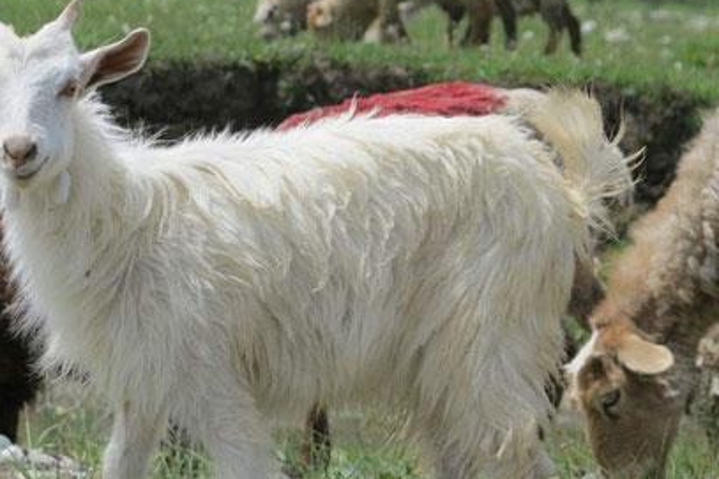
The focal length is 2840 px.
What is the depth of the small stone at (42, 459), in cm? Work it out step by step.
Edge pixels: (27, 458), (58, 462)
Physical span: about 11.3 cm
Apparent span = sqrt((58 - 27)^2 + (462 - 458)^2) = 31 px
Depth = focal length * physical span / apparent span = 2840 * 11.3 / 31 = 1035.2 cm
